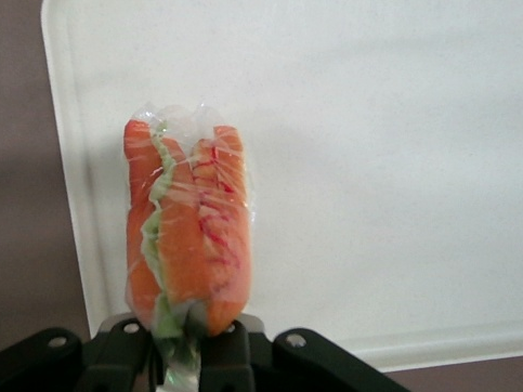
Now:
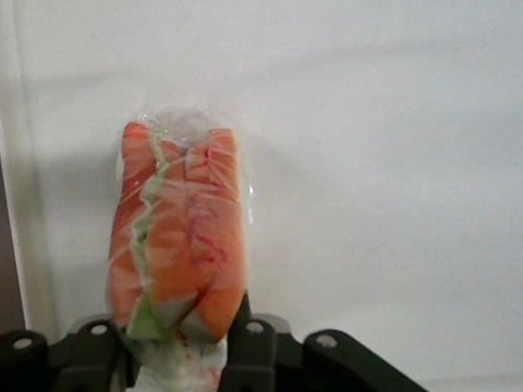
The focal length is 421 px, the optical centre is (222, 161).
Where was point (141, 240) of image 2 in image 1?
moved
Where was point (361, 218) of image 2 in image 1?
[363, 197]
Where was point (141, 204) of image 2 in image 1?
moved
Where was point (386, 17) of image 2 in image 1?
[382, 28]
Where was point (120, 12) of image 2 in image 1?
[159, 28]
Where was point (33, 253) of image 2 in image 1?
[87, 235]
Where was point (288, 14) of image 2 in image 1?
[301, 27]
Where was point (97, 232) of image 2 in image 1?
hidden
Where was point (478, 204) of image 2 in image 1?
[460, 182]
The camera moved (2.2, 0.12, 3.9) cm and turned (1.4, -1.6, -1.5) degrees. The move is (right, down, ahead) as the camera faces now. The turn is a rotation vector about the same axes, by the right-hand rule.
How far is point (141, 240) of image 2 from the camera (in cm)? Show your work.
Same point in image 1: it moved, so can't triangulate
Depth by eye ≈ 11.9 cm
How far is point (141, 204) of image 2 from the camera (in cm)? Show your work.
Same point in image 1: it moved, so can't triangulate
Depth by eye ≈ 13.2 cm
